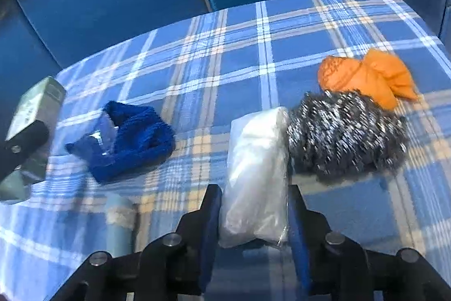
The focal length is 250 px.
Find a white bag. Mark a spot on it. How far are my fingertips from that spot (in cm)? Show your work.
Where the fingertips would meet: pixel (255, 196), depth ≈ 12.9 cm
White bag: pixel (256, 172), depth ≈ 10.7 cm
Forward = object depth - fingertip depth = 10.7 - 12.9 = -2.2 cm
Right of the fingertips ≈ 0.0 cm
Down from the fingertips ≈ -1.7 cm
Total distance = √(forward² + right² + down²) = √((-2.2)² + 0.0² + (-1.7)²) = 2.8 cm
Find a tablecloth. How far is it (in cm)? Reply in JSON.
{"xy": [338, 30], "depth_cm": 21.5}
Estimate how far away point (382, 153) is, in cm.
10.8
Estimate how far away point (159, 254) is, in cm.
6.7
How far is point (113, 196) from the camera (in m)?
0.137
